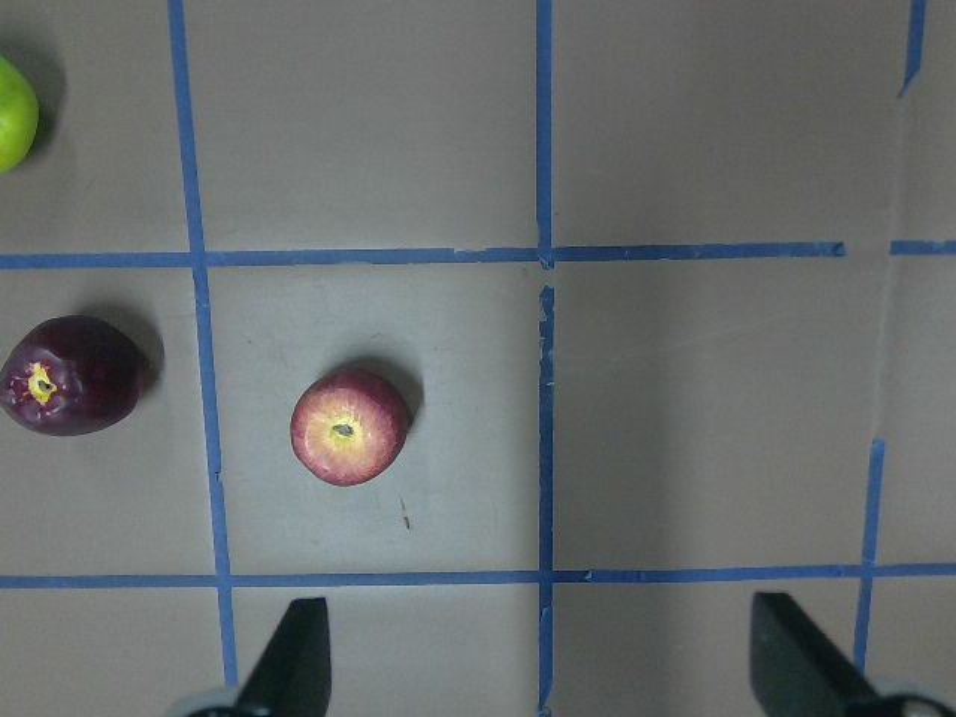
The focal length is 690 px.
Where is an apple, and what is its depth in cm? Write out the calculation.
Position in the image: (350, 424)
Edges: (307, 467), (391, 384)
Size in pixels = √((391 − 307)² + (467 − 384)²) = 118 px
Actual size ≈ 7.5 cm
Depth = focal length × actual size / size in pixels = 690 × 7.5 / 118 = 43.9 cm
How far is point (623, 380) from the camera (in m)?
0.492
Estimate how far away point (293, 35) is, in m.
0.452
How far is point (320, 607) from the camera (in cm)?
14.0
